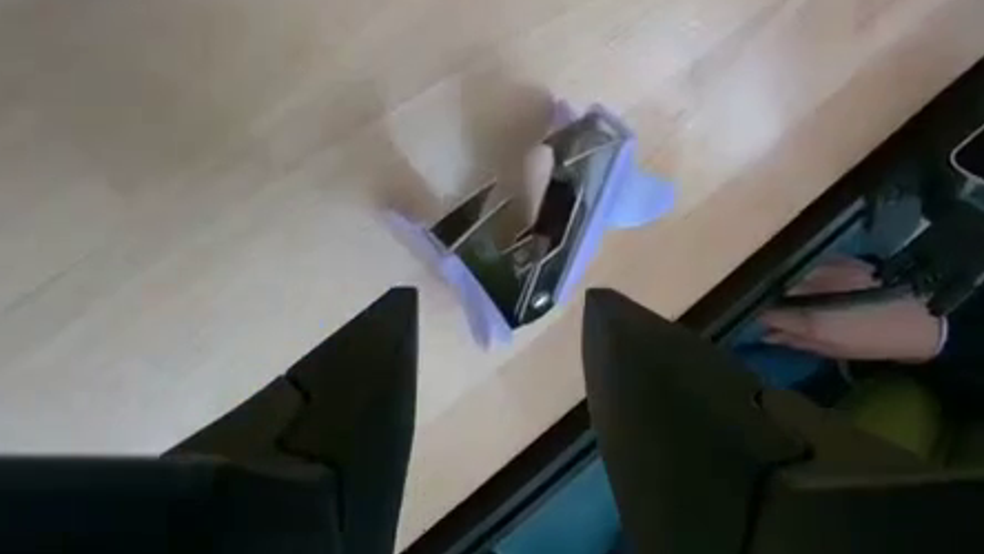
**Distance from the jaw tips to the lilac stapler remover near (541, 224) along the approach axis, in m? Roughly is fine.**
Estimated 0.04 metres.

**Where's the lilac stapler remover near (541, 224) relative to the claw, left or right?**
Hmm, right.

